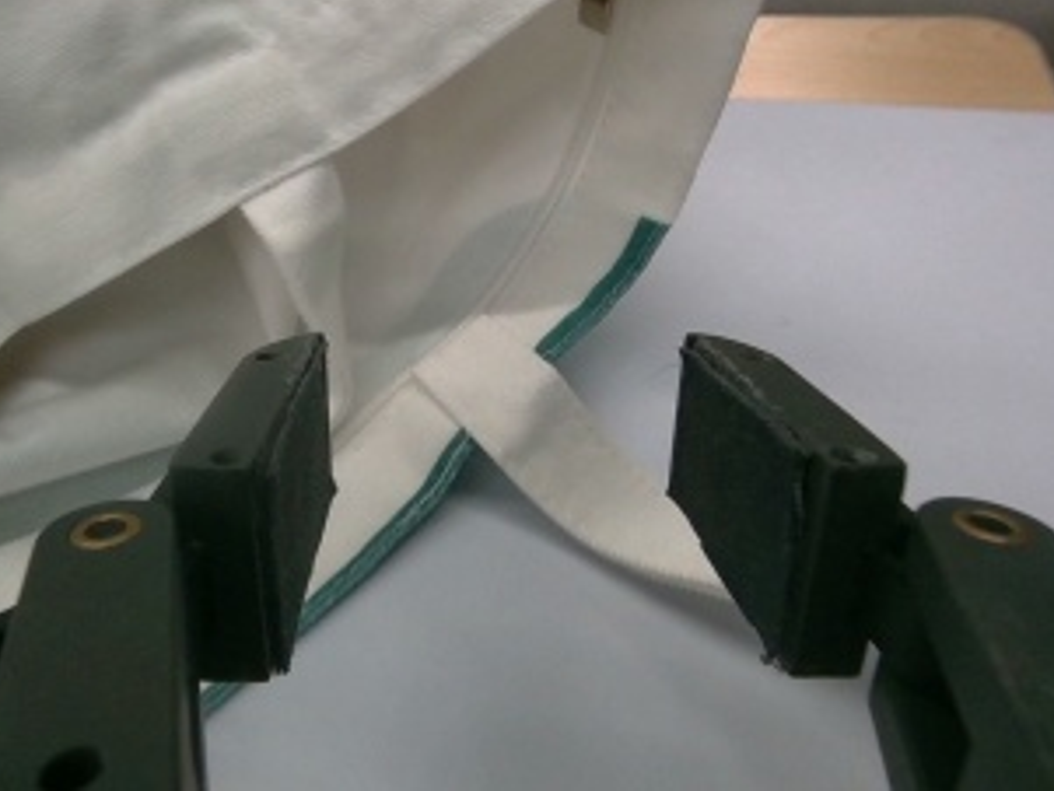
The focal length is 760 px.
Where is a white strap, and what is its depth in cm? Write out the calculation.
Location: (502, 390)
Endpoints: (452, 340), (693, 589)
Apparent span = √((693 - 452)² + (589 - 340)²) = 347 px
Actual span ≈ 7.6 cm
Depth = focal length · actual span / apparent span = 760 · 7.6 / 347 = 16.6 cm
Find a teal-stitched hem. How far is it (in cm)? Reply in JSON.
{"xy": [649, 232], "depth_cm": 17.3}
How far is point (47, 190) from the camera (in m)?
0.151
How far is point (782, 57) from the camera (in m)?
0.314
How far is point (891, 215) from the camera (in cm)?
21.9
